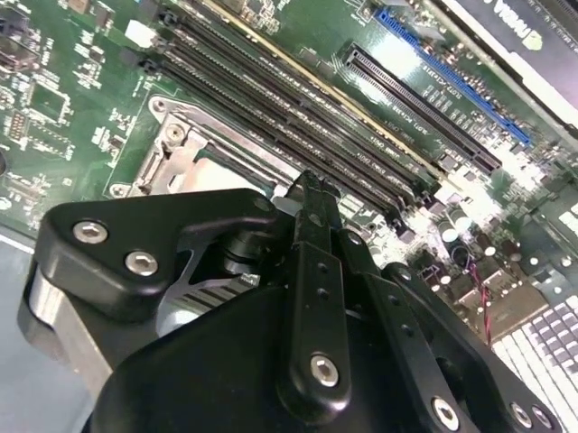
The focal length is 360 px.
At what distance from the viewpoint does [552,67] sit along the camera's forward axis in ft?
0.285

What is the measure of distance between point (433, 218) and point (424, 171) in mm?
32

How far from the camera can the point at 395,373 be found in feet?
0.234

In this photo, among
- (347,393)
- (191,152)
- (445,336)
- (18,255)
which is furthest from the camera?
(18,255)

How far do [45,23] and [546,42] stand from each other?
7.11 inches

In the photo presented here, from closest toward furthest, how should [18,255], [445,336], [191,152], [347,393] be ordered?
1. [347,393]
2. [445,336]
3. [191,152]
4. [18,255]

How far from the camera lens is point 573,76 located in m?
0.088

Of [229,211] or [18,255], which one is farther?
[18,255]

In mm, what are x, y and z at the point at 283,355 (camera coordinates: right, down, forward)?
(-1, 26, 65)

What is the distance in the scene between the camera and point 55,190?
7.64 inches

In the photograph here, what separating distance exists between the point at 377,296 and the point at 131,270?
0.058 m

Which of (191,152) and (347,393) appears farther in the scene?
(191,152)

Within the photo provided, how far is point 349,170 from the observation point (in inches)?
7.06

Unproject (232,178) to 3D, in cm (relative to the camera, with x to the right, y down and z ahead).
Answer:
(-2.7, -1.8, 17.8)

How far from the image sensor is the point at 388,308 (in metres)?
0.086

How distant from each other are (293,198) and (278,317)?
0.240 feet

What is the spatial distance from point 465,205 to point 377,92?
80 mm

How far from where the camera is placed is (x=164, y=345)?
6.1cm

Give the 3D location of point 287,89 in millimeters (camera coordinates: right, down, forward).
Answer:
(0, -55, 157)

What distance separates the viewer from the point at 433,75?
155 millimetres

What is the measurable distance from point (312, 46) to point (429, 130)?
66 millimetres

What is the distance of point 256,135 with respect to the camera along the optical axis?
0.564 ft

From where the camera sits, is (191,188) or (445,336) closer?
(445,336)
